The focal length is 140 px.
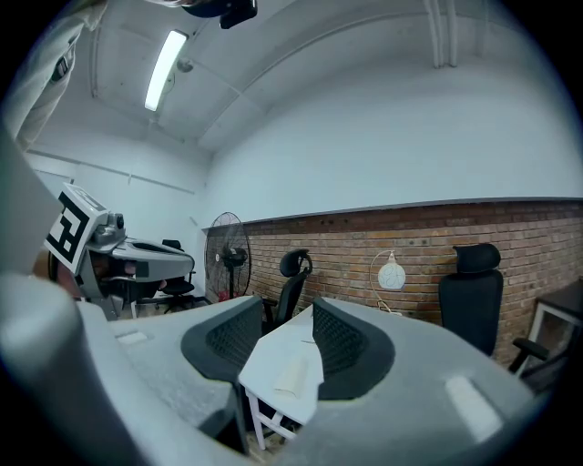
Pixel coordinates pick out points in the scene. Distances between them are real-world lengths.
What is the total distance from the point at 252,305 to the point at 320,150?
4.024 ft

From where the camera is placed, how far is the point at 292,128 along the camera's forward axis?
1253 millimetres

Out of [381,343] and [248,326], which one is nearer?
[381,343]

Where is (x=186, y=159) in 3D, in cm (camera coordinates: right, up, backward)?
(-203.7, 142.0, -215.6)

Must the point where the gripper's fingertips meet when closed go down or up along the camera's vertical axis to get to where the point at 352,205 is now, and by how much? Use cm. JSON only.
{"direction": "up", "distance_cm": 22.8}

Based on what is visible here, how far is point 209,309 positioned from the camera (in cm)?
6.8

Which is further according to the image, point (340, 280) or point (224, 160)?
point (224, 160)

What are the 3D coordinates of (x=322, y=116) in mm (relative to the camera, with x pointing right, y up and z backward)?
(305, 1068, -1046)

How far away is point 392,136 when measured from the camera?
70.5cm

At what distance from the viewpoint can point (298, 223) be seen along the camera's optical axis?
1.254 meters

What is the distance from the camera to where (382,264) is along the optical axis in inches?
31.99

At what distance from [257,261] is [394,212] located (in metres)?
1.386

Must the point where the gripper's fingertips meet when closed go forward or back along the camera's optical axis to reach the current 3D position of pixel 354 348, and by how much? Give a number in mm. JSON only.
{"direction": "back", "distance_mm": 54}

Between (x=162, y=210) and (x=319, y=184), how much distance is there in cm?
259.4

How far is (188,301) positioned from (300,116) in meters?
3.282

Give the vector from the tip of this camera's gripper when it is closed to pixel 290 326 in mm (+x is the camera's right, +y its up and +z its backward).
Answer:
(8, -439, -530)

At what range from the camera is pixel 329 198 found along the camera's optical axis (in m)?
0.954

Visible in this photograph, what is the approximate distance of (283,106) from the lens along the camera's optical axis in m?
1.407

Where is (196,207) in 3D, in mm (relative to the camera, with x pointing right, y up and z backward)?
(-1860, 475, -2419)

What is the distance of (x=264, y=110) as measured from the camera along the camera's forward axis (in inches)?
61.99

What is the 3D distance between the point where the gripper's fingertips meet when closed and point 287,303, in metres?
0.630

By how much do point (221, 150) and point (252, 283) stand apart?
2.533m

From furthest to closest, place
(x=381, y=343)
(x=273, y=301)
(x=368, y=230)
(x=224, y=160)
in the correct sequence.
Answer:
(x=224, y=160), (x=273, y=301), (x=368, y=230), (x=381, y=343)

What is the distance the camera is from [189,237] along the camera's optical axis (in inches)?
90.61

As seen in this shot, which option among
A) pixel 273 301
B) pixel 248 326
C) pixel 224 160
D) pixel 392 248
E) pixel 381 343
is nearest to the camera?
pixel 381 343

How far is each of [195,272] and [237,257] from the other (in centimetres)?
177.0
